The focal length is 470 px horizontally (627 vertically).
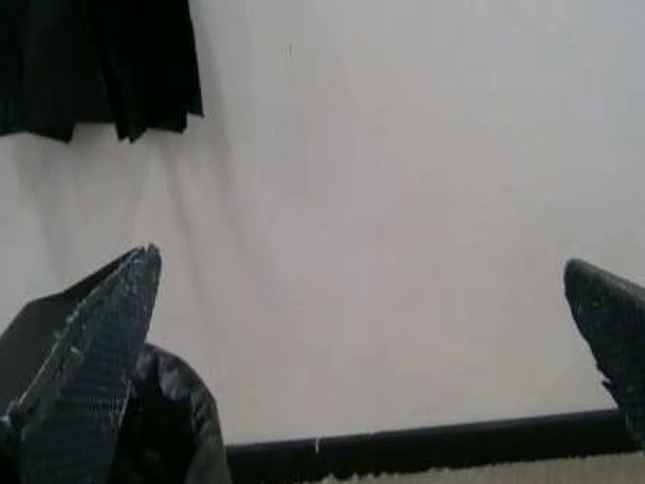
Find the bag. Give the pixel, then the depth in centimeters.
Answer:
(168,468), 37.5 centimeters

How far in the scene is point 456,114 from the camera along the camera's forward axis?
562 millimetres

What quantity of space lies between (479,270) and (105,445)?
0.576m

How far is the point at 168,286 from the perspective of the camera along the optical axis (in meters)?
0.595

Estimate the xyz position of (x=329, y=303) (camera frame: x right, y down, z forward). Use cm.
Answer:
(0.7, 6.1, 61.2)

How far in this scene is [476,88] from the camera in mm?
556

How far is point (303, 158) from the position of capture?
1.855ft

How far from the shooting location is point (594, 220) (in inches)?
23.74

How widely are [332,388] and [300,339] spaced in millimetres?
71

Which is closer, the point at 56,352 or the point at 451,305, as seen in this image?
the point at 56,352

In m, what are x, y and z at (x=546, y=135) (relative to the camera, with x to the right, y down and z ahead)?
(0.267, -0.095, 0.574)

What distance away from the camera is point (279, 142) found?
0.559 metres

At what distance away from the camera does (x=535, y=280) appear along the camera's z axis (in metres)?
0.619

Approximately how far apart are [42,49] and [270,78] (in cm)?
24.3

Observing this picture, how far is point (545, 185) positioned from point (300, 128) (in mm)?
307

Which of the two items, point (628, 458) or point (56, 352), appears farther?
point (628, 458)

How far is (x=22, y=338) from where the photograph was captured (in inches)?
3.14
